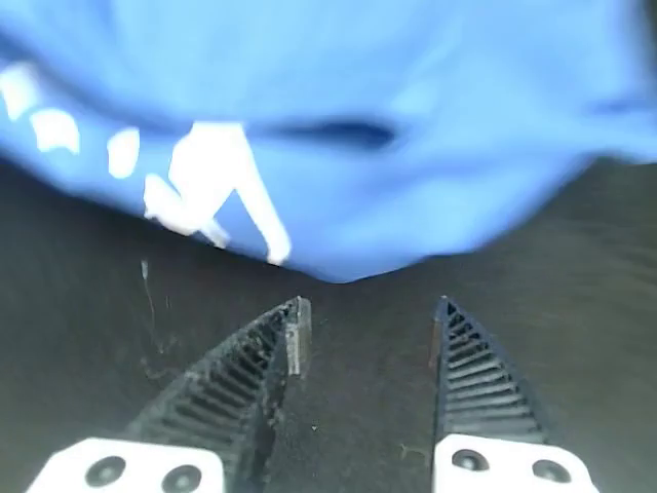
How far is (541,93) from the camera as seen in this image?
18.4cm

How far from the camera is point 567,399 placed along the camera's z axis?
203 mm

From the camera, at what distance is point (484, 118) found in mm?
182

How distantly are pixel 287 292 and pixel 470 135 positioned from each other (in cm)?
9.7

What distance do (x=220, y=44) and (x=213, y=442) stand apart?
0.471ft

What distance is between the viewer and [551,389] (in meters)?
0.203

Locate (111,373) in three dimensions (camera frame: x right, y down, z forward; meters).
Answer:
(-0.094, 0.060, 0.209)

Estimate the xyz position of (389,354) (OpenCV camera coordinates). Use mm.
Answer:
(28, 50, 201)

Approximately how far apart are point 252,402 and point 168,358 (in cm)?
12.4

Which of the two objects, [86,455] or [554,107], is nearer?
[86,455]

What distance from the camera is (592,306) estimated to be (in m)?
0.197

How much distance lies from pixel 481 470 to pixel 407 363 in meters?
0.127

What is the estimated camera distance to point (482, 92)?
0.182 metres

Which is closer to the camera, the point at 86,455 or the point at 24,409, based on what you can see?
the point at 86,455

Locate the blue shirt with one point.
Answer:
(339, 154)

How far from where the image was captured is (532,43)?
181 millimetres

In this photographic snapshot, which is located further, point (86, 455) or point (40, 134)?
point (40, 134)

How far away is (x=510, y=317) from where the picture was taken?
0.198m
